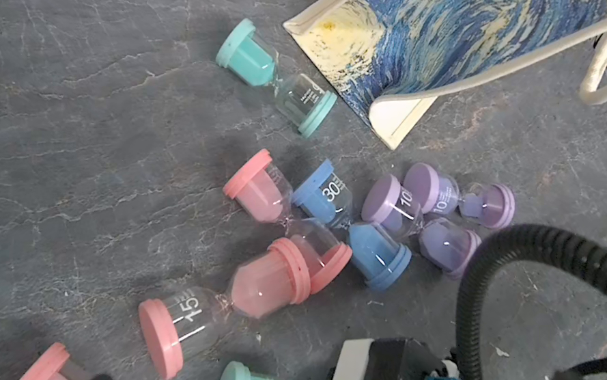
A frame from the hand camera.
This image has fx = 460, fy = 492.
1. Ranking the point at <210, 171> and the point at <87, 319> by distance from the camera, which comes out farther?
the point at <210, 171>
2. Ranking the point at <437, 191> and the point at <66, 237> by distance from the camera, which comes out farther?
the point at <437, 191>
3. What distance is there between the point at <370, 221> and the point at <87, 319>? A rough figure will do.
~210 mm
